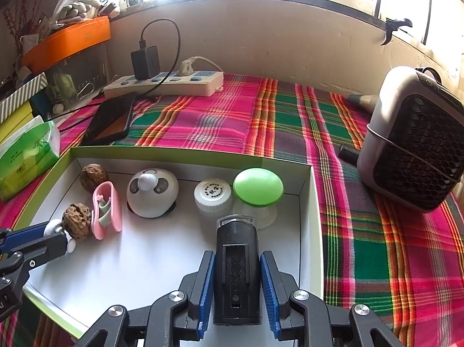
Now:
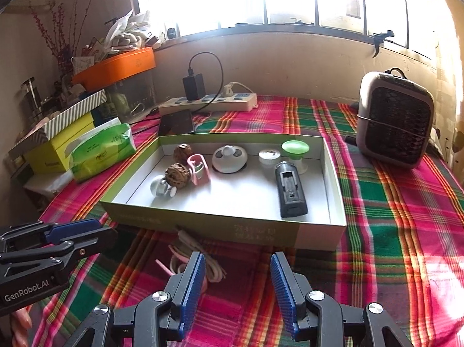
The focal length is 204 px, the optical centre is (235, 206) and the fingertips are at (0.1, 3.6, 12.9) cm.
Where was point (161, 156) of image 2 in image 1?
[77, 173]
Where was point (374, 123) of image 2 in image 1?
[393, 147]
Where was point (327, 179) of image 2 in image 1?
[305, 247]
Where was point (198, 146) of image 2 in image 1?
[117, 164]
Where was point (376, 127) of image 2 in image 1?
[393, 153]
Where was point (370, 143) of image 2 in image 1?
[380, 174]
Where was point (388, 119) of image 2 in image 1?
[414, 145]
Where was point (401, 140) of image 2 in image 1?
[423, 179]
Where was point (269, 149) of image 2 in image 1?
[214, 181]
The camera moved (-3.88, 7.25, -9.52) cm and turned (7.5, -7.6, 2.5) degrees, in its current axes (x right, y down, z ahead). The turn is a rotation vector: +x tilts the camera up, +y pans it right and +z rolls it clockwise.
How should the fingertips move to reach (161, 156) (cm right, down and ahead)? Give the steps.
Match in image 1: (77, 173)
Lens distortion: noticeable, but triangulation still works here
Corrected for the turn = (77, 173) rotated by (-7.5, 7.6, -2.5) degrees = (117, 207)
Shift in y = 207 − 156 = 51 px
Pixels from centre = 207 − 206 = 1 px
Depth = (focal length × move down − pixels from centre × move ahead) ÷ shift = (204 × 7.25 − 1 × (-9.52)) ÷ 51 = (1479 − (-9.52)) ÷ 51 = 1488.52 ÷ 51 = 29.2 cm
Right of the camera ≈ -11.5 cm
Down from the camera ≈ -7.7 cm
Offset = (right, down, depth) − fingertips = (-11.5, -7.7, 29.2) − (0.1, 3.6, 12.9) = (-11.6, -11.3, 16.3) cm
Between the fingers? no
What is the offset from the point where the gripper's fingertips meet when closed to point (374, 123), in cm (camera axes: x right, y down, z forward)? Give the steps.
Match in image 1: (393, 147)
Lens distortion: too large to triangulate
Estimated depth ≈ 21.1 cm
Right of the camera ≈ 18.7 cm
Down from the camera ≈ -11.3 cm
Offset = (right, down, depth) − fingertips = (18.7, -11.3, 21.1) − (0.1, 3.6, 12.9) = (18.6, -14.9, 8.2) cm
Between the fingers? no
